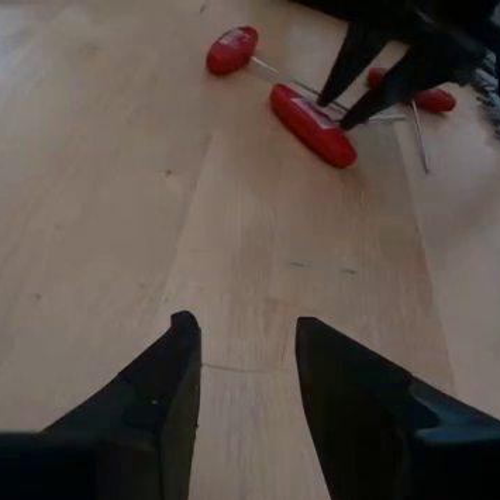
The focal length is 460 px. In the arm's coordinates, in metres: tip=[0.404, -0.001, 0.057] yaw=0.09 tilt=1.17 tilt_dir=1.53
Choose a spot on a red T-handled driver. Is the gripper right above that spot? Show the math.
Red T-handled driver: pixel (435, 100)
Going straight down, the gripper lands at: (183, 437)
Error right in the image ≈ 0.195 m
Error up in the image ≈ 0.291 m
Image right, in the arm's axes = (cos(yaw), sin(yaw)) = (cos(0.09), sin(0.09)) = (0.996, 0.090)
Image up, in the arm's axes = (-sin(yaw), cos(yaw)) = (-0.090, 0.996)
Move = error right * image right + error up * image up = 0.195 * (0.996, 0.090) + 0.291 * (-0.090, 0.996) = (0.168, 0.307) m
Goal = tip + move = (0.404, -0.001) + (0.168, 0.307) = (0.572, 0.306) m
Distance to move = sqrt(0.168^2 + 0.307^2) = 0.350 m
Lined up (within 0.02 m)? 0.350 >= 0.02, so no
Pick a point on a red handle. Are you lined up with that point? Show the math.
Red handle: pixel (299, 113)
Going straight down, the gripper lands at: (183, 437)
Error right in the image ≈ 0.062 m
Error up in the image ≈ 0.207 m
Image right, in the arm's axes = (cos(yaw), sin(yaw)) = (cos(0.09), sin(0.09)) = (0.996, 0.090)
Image up, in the arm's axes = (-sin(yaw), cos(yaw)) = (-0.090, 0.996)
Move = error right * image right + error up * image up = 0.062 * (0.996, 0.090) + 0.207 * (-0.090, 0.996) = (0.043, 0.212) m
Goal = tip + move = (0.404, -0.001) + (0.043, 0.212) = (0.447, 0.211) m
Distance to move = sqrt(0.043^2 + 0.212^2) = 0.216 m
Lined up (within 0.02 m)? 0.216 >= 0.02, so no
